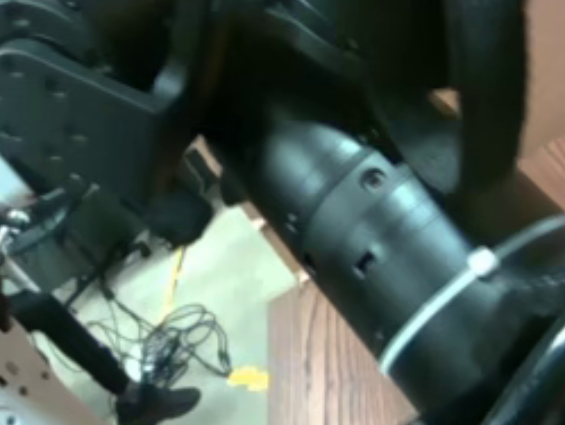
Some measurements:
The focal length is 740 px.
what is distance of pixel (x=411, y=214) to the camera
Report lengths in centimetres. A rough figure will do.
18
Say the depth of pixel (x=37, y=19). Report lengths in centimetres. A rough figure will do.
19
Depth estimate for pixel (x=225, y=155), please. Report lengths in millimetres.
214
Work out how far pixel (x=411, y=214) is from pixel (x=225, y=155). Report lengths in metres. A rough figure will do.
0.06
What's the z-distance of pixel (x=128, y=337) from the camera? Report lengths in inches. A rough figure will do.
131
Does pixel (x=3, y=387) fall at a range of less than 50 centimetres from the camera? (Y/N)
Y
